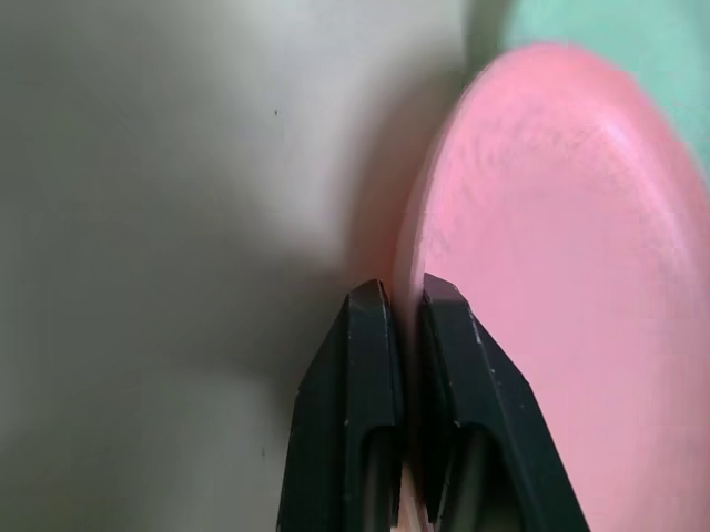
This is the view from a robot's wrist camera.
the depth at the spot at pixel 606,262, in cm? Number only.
17.4

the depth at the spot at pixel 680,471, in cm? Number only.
16.7

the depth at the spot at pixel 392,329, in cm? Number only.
7.3

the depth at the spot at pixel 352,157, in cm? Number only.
12.2

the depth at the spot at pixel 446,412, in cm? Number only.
6.3

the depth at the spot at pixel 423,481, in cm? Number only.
6.9

